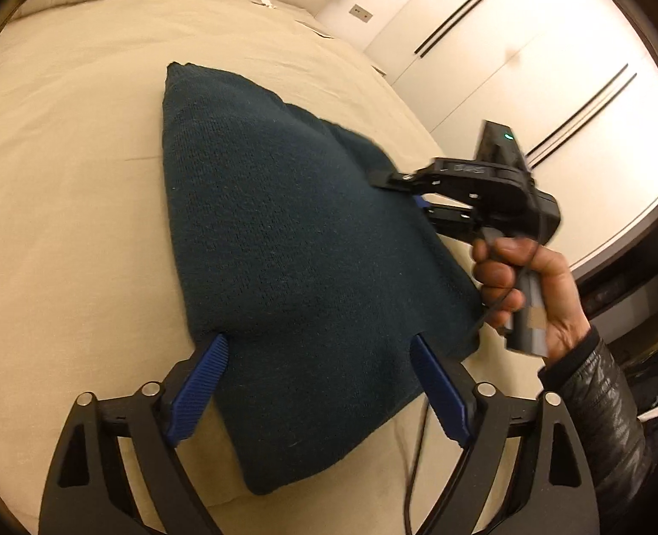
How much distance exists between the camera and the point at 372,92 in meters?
0.451

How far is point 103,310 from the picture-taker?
87 mm

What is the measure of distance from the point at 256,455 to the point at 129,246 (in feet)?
0.389

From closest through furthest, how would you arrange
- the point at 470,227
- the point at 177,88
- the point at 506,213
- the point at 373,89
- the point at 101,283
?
the point at 101,283
the point at 177,88
the point at 506,213
the point at 470,227
the point at 373,89

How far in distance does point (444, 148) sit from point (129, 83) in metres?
1.434

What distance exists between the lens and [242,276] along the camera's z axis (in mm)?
110

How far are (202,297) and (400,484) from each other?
0.159m

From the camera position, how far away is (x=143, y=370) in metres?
0.088

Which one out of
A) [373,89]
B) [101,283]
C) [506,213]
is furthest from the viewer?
[373,89]

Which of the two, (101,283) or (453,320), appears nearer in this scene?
(101,283)

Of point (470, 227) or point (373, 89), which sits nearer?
point (470, 227)

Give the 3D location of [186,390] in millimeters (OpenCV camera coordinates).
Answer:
(-45, 39, 68)

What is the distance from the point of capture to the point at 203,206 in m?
0.115

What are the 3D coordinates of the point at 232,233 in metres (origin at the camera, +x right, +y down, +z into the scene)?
(-0.044, -0.015, 0.113)

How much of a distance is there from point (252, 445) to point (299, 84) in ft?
1.244

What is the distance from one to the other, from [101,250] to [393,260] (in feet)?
0.570

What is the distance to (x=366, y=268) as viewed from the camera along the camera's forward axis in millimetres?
146

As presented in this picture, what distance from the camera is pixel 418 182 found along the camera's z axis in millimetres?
194

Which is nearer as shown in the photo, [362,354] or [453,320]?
[362,354]

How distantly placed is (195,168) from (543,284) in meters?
0.246

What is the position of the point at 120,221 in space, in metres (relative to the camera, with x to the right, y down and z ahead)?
(-0.112, -0.024, 0.107)

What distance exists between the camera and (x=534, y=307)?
14.9cm

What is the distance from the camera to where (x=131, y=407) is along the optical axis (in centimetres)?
5.4
